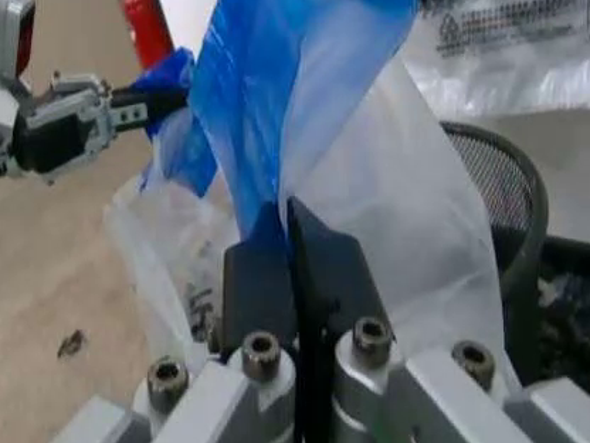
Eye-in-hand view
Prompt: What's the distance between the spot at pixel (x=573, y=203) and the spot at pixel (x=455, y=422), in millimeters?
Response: roughly 576 millimeters

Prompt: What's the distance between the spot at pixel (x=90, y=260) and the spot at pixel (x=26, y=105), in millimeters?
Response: roughly 891 millimeters

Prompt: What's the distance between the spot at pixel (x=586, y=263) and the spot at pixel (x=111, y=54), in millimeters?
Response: roughly 2125 millimeters

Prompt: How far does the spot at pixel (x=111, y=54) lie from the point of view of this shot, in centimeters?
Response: roughly 217.1 centimeters

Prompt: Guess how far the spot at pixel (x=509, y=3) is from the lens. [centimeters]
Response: roughly 46.6 centimeters

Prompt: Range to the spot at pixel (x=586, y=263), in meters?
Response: roughly 0.576 meters

